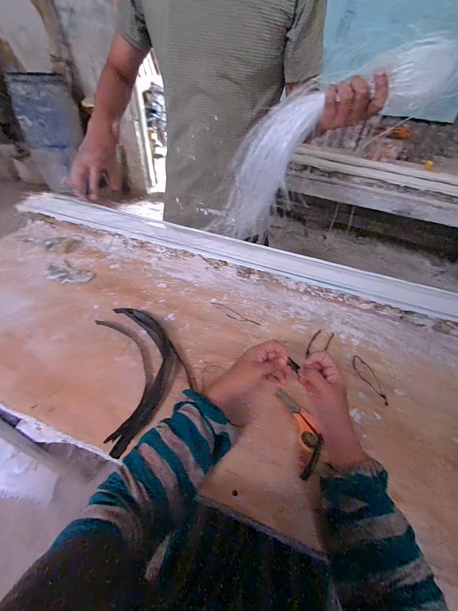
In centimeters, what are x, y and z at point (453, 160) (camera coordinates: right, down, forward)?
(140.5, -90.8, 165.6)

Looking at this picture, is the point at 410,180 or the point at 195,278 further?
the point at 410,180

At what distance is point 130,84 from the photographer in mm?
743

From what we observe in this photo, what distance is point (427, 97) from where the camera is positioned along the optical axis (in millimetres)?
1727

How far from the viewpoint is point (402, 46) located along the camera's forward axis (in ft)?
5.66

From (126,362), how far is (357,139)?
7.131 feet

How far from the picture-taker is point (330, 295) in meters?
0.66

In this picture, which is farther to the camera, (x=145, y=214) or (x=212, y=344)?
(x=145, y=214)

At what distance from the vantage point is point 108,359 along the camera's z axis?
1.714ft

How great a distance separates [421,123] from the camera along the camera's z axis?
70.91 inches

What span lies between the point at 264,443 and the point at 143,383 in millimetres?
236

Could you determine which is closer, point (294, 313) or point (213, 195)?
point (294, 313)

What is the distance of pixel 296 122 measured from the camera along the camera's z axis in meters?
0.46

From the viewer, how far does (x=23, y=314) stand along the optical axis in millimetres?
582

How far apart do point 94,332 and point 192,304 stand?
0.720ft

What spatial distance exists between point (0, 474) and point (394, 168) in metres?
2.17

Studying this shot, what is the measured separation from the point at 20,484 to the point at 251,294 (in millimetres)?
1206

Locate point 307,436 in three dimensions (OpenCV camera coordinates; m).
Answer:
(0.130, 0.217, 0.438)

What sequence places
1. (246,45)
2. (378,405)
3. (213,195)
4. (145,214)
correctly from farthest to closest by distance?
(145,214) → (213,195) → (246,45) → (378,405)

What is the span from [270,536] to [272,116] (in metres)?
0.66

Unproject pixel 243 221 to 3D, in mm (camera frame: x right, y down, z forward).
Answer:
(32, -192, 601)

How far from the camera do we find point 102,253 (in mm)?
765

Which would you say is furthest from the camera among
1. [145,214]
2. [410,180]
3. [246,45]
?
[145,214]
